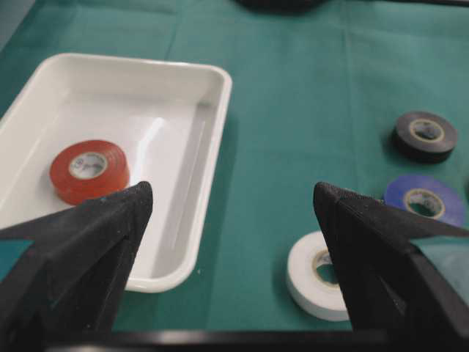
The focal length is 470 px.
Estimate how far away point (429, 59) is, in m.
0.634
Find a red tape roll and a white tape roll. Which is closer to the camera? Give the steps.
Red tape roll: at (90, 170), depth ≈ 45.4 cm
White tape roll: at (319, 297), depth ≈ 36.9 cm
Compare the depths: 36.9 < 45.4
Answer: white tape roll
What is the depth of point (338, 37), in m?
0.665
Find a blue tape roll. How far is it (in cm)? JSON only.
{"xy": [411, 191], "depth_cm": 44.7}
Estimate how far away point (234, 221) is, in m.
0.442
